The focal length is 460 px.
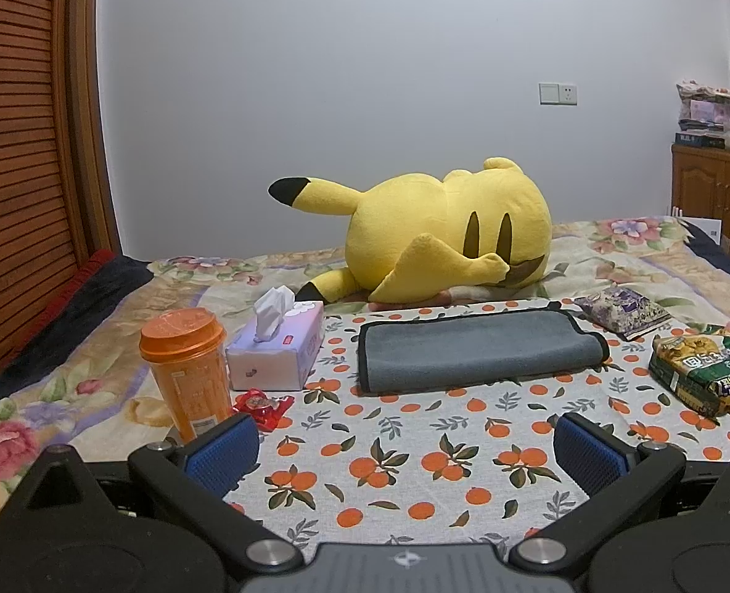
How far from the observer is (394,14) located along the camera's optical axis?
162.1cm

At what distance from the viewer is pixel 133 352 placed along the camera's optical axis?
0.66 meters

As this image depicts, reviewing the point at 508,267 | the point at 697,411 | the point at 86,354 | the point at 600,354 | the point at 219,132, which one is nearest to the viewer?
the point at 697,411

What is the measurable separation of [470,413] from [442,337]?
6.53 inches

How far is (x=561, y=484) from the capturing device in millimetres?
338

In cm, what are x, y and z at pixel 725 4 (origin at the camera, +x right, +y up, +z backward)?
(174.7, 151.2, -139.3)

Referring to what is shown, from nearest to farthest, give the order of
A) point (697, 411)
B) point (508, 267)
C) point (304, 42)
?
point (697, 411) < point (508, 267) < point (304, 42)

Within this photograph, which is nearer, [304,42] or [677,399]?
[677,399]

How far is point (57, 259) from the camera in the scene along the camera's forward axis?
0.82 m

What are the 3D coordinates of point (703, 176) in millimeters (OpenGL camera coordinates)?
(1439, 538, -1532)

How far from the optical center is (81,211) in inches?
35.22

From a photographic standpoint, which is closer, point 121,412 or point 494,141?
point 121,412

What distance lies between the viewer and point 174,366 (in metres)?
0.38

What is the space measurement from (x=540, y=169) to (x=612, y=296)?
1.36m

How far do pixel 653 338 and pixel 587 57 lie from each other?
1639mm

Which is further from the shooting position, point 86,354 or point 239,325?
point 239,325

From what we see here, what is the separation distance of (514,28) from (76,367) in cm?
191.8

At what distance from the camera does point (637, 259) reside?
937 mm

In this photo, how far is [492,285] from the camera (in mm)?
836

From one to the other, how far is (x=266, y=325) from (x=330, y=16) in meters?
1.61

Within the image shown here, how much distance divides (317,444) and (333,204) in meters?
0.50

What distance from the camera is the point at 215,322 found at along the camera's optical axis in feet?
1.34

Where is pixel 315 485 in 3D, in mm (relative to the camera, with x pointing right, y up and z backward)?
(-46, -165, -377)
